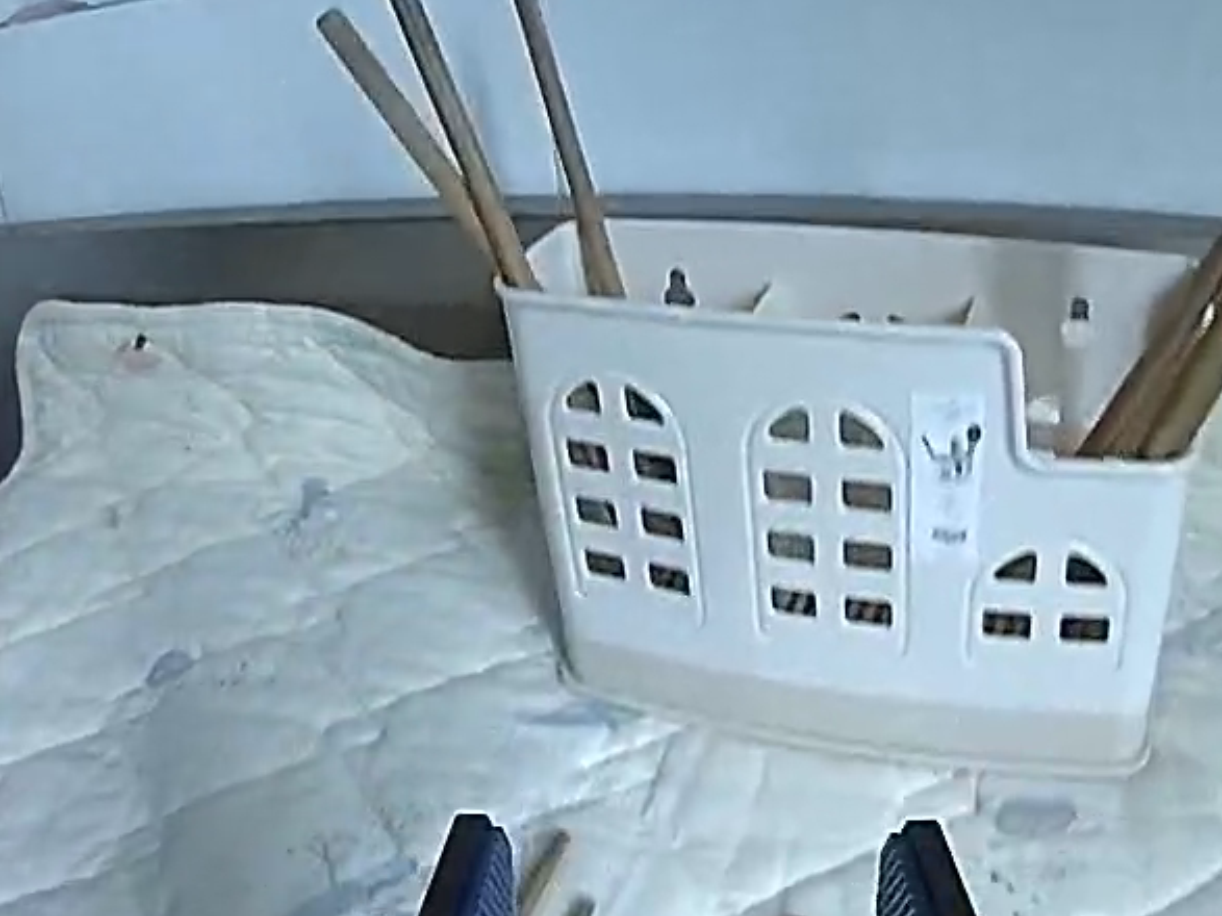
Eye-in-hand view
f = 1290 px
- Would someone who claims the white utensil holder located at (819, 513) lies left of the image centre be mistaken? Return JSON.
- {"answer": "yes"}
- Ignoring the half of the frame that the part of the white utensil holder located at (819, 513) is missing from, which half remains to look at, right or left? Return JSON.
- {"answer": "right"}
